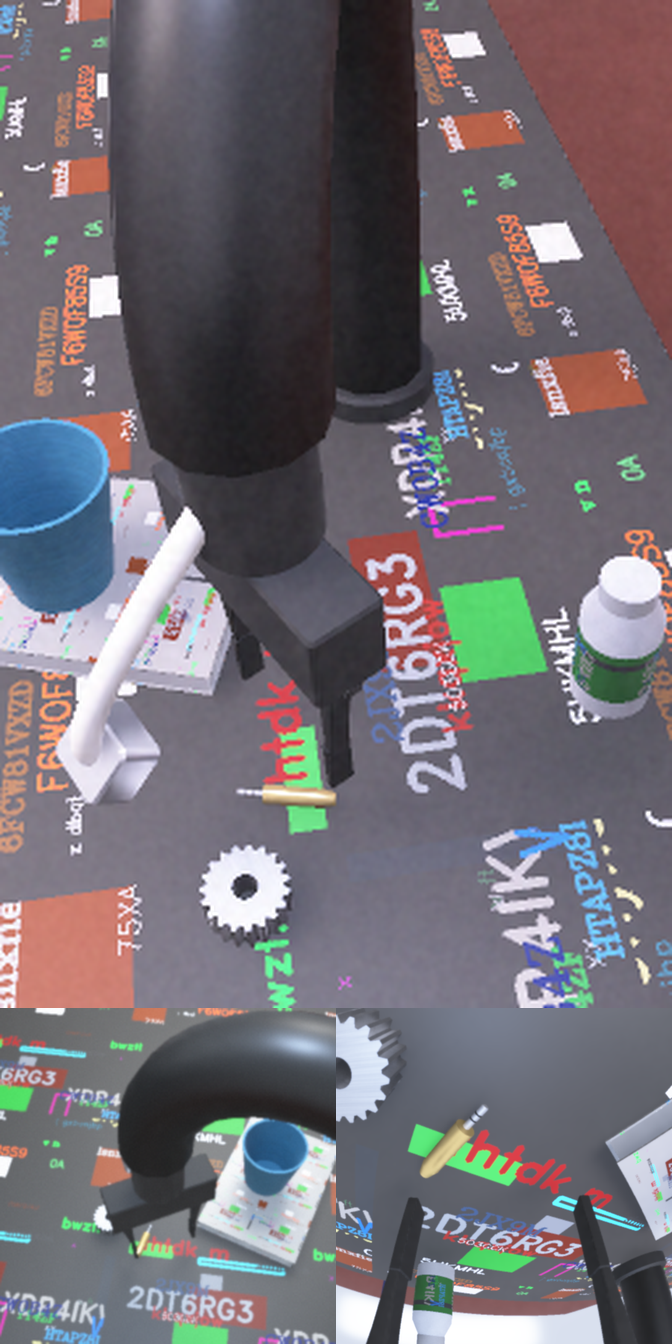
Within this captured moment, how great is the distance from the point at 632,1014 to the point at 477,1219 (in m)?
0.15

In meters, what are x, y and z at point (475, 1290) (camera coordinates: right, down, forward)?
(-0.043, 0.177, 0.310)

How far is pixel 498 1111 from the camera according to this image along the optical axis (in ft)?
0.32

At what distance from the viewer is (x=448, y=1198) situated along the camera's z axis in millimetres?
139

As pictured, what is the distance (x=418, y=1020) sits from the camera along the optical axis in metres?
0.06

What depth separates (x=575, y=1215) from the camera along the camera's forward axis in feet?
0.35

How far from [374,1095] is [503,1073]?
0.05 metres

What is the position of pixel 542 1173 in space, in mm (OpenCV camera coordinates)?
(22, -1, 126)

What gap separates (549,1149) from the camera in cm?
11.3

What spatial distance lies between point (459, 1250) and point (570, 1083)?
0.17 metres

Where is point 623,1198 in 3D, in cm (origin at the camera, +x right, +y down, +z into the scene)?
(9.0, 1.7, 15.0)

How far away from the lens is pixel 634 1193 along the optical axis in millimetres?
117

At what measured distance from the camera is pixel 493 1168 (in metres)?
0.12

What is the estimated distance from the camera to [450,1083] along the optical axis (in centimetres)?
8.5

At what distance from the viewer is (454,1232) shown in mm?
172
